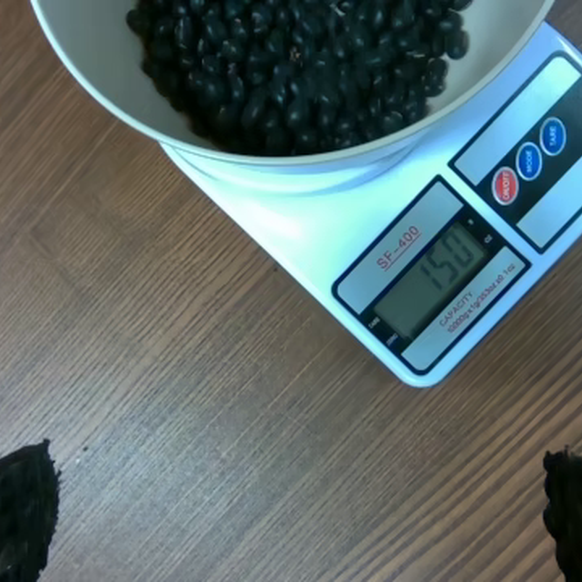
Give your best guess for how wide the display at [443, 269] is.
0.9 in.
